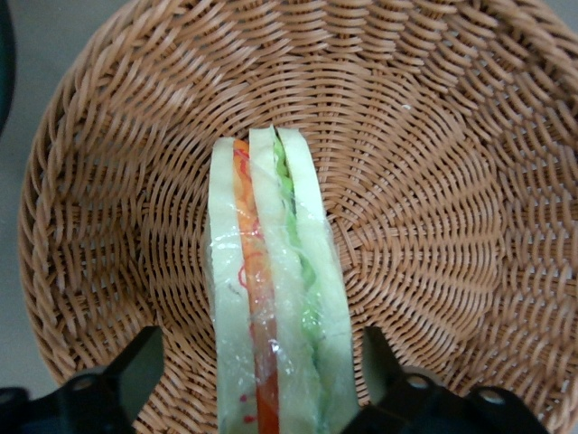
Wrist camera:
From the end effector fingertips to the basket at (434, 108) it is 15 centimetres.
